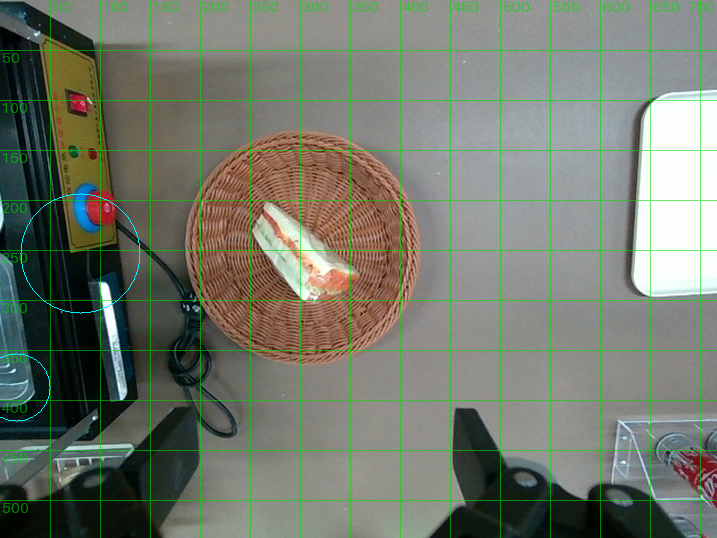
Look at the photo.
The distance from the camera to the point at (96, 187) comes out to 53.5 cm.
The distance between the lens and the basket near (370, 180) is 54.2 cm.
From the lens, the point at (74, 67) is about 50.6 cm away.
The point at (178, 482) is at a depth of 13.2 cm.
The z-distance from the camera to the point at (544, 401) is 63.5 cm.
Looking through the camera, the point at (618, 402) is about 63.3 cm away.
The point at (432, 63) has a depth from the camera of 55.4 cm.
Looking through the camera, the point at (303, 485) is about 66.6 cm away.
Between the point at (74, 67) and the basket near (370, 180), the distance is 36.5 cm.
